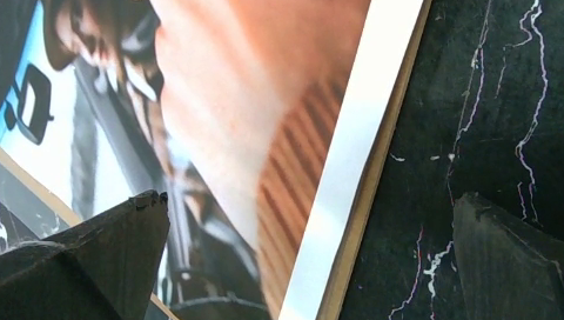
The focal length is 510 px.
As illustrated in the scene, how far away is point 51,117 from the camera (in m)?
0.302

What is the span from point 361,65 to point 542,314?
0.089 m

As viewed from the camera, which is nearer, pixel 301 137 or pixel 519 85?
pixel 519 85

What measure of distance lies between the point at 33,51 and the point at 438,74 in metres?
0.241

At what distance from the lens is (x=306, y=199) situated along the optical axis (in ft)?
0.600

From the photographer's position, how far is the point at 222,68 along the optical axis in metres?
0.195

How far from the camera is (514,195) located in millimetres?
137

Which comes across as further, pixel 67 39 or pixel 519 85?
pixel 67 39

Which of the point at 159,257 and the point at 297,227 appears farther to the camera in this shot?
the point at 297,227

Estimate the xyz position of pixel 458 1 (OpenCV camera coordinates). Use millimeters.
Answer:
(48, -43, 132)

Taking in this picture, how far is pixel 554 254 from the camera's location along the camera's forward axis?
9.0 centimetres

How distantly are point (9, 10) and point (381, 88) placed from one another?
24.7 centimetres

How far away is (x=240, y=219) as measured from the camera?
0.212 metres

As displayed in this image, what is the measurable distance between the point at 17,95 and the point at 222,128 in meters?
0.184

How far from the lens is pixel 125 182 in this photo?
0.879ft

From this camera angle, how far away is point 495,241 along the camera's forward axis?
108 millimetres

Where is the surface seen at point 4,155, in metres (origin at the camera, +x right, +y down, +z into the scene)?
(-0.187, -0.003, 0.364)

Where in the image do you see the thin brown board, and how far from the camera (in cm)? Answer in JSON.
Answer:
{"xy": [327, 317], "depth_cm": 19.6}
